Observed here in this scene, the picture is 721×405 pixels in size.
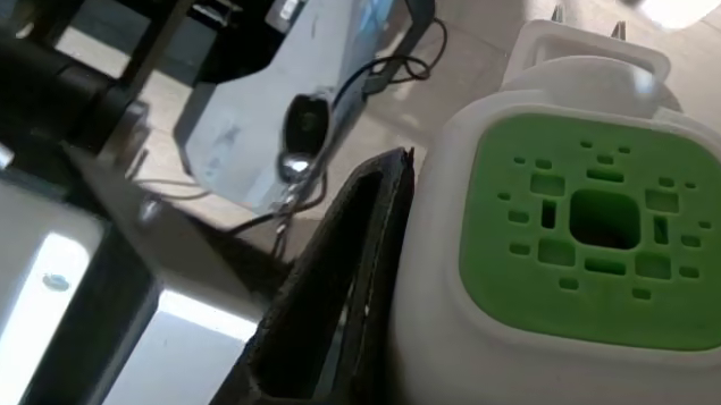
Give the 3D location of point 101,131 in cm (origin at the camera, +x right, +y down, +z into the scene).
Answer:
(-14.1, -4.0, 44.8)

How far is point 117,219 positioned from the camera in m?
0.35

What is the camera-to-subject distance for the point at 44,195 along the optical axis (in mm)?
346

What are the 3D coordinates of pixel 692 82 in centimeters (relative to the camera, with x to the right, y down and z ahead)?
(54.9, -20.2, 114.5)

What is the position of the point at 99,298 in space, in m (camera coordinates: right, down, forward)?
(-0.108, 0.041, 0.340)

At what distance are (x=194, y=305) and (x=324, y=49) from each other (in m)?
0.59

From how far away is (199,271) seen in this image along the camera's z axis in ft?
1.11

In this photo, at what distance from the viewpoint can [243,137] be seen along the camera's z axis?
3.099 feet

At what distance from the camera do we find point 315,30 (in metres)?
0.86

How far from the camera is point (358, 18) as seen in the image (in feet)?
2.77

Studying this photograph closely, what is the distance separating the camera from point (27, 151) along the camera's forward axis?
35.9 cm

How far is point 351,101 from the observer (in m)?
0.90

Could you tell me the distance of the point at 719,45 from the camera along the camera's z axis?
3.655 feet
